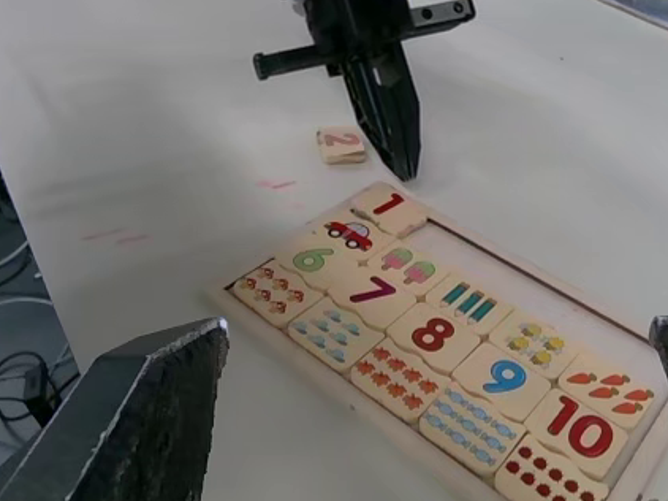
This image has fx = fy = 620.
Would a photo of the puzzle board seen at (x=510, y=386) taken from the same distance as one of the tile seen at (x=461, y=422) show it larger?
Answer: yes
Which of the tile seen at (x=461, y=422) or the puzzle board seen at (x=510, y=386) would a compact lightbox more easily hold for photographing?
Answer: the tile
